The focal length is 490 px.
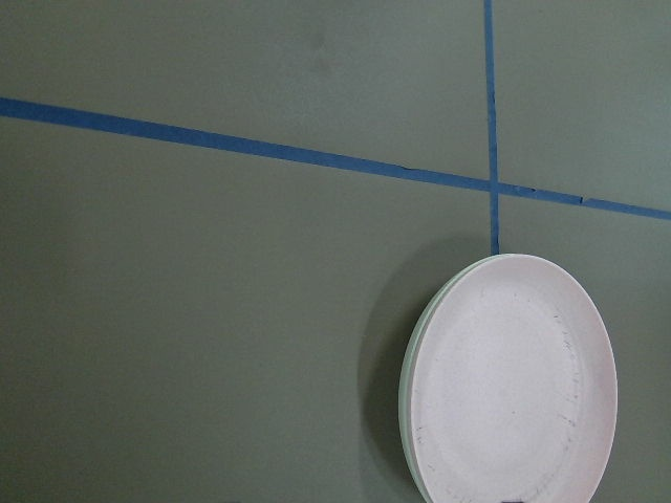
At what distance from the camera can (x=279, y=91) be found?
0.338 metres

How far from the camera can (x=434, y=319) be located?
0.350m

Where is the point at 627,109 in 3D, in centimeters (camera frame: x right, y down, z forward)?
(32.8, -16.3, 54.7)

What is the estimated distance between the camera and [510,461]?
0.402 meters

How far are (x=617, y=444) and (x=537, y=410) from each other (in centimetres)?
14.5

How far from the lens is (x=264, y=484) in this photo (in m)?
0.314

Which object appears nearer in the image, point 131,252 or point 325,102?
point 131,252

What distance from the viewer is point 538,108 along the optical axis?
471 mm

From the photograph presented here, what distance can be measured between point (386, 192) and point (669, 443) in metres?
0.456

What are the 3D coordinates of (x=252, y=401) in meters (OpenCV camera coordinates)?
(-0.054, 0.095, 0.314)

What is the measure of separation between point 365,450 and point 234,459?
97 mm

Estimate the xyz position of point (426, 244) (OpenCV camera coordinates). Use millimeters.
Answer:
(72, -8, 391)

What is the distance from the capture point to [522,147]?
0.456 meters

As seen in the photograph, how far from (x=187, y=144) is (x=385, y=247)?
6.30 inches

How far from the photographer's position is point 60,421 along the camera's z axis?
0.262 metres

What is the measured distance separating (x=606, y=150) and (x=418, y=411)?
361 millimetres

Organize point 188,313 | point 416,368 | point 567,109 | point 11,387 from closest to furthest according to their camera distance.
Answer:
point 11,387
point 188,313
point 416,368
point 567,109

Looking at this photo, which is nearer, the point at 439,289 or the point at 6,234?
the point at 6,234

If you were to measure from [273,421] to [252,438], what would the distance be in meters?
0.017

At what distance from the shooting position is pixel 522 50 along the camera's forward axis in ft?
1.528

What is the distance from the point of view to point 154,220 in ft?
0.959

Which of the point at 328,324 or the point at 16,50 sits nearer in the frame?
the point at 16,50

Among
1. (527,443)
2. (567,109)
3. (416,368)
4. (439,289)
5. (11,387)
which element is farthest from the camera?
(567,109)
